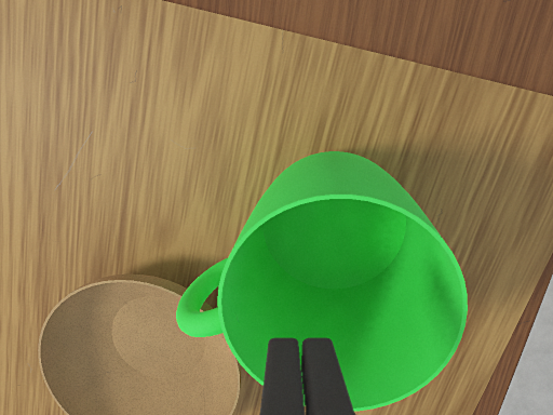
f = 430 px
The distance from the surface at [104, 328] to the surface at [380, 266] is 16.8 centimetres.
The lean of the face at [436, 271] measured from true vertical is 1 degree.
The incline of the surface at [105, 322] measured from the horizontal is 29 degrees.
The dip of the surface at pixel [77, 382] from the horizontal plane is 56 degrees.
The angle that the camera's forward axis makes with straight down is 19 degrees.
